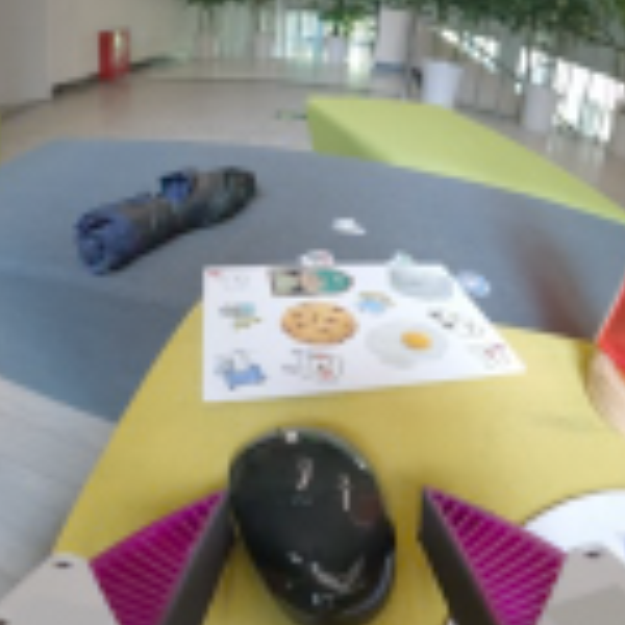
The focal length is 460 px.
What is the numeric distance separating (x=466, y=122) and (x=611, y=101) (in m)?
3.927

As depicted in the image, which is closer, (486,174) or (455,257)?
(455,257)

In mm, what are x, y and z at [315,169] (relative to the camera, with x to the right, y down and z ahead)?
(4, -230, 707)

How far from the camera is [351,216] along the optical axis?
57.0 centimetres

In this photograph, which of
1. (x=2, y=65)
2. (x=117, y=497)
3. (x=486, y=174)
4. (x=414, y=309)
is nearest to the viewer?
(x=117, y=497)

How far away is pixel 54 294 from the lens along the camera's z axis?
1.535ft

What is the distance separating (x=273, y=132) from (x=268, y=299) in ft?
7.324

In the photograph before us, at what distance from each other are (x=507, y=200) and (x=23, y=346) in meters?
0.812

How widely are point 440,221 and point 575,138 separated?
423.7 cm

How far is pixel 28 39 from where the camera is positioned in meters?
3.209

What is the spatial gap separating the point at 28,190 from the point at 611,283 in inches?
34.92

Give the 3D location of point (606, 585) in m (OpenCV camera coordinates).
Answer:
(0.066, 0.061, 0.071)

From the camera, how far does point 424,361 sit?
0.291 metres

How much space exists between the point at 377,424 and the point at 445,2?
375.4 cm

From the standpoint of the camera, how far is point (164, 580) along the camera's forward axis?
0.093 metres

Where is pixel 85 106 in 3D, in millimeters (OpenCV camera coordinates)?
(-1816, -1648, 3048)

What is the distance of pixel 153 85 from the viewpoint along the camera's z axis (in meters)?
3.763

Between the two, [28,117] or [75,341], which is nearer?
[75,341]

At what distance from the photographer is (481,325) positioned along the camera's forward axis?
329 millimetres

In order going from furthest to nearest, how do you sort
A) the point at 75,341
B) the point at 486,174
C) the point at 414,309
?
the point at 486,174 > the point at 75,341 > the point at 414,309

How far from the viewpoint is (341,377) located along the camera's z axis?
0.275 metres

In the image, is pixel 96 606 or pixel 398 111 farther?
pixel 398 111

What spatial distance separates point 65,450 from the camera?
67.5 centimetres
